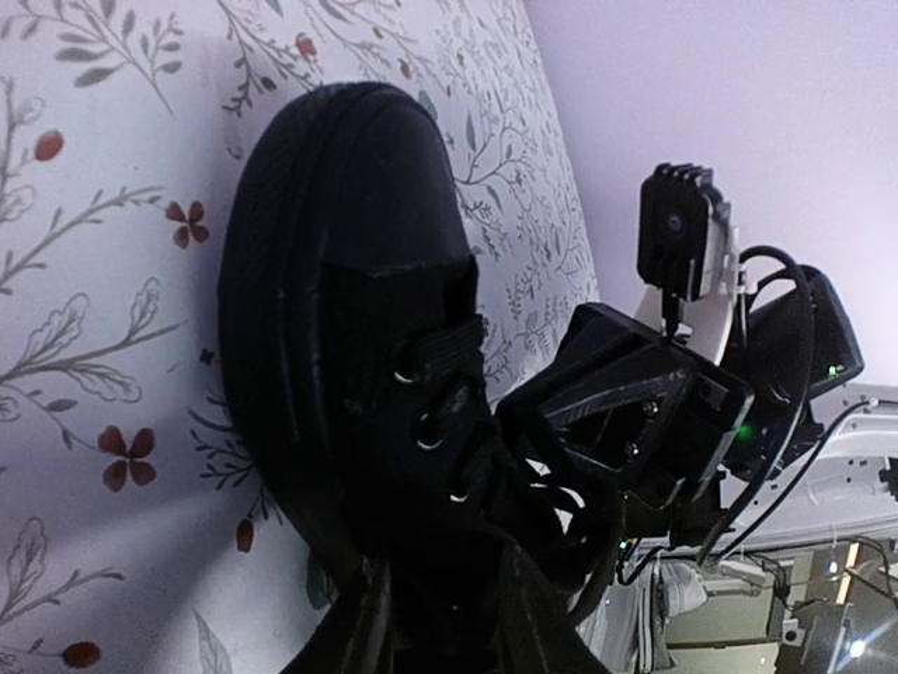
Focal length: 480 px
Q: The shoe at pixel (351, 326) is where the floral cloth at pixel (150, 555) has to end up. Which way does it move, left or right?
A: right
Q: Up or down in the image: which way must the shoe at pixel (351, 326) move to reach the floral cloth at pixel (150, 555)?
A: down
